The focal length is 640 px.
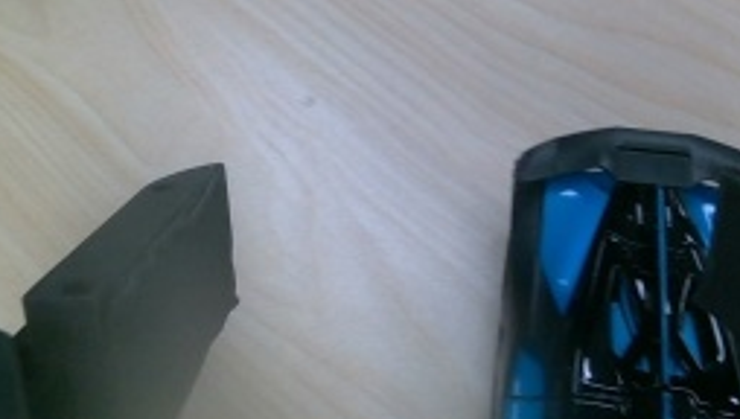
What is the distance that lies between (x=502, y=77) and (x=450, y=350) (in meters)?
0.09

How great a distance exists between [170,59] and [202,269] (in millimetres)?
150

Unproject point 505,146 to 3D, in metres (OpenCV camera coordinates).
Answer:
(0.041, -0.019, 0.189)

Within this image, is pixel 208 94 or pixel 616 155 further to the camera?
pixel 208 94

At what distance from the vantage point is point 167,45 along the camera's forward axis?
0.22 meters

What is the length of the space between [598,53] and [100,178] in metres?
0.16

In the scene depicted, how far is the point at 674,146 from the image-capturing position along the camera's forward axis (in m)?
0.15

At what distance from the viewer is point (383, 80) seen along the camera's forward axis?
203mm

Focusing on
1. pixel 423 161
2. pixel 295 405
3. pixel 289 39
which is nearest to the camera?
pixel 295 405

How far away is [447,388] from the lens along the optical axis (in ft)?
0.54

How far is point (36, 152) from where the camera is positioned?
0.21 m

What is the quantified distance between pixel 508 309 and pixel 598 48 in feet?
0.33

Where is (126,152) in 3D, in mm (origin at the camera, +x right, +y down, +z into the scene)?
(-76, -18, 203)

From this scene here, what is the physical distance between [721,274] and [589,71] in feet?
0.40

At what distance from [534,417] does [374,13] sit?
0.14 metres

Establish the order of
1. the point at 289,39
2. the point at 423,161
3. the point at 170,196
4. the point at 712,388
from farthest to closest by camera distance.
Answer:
the point at 289,39, the point at 423,161, the point at 712,388, the point at 170,196

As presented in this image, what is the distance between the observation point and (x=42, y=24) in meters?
0.23

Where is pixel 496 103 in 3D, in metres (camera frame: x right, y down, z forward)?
(0.040, -0.033, 0.195)

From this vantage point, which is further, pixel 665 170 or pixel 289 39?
pixel 289 39

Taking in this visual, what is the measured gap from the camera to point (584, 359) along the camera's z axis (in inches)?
5.30

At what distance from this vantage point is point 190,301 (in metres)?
0.08

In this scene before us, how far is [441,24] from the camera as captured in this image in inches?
8.23

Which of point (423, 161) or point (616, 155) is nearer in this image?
point (616, 155)
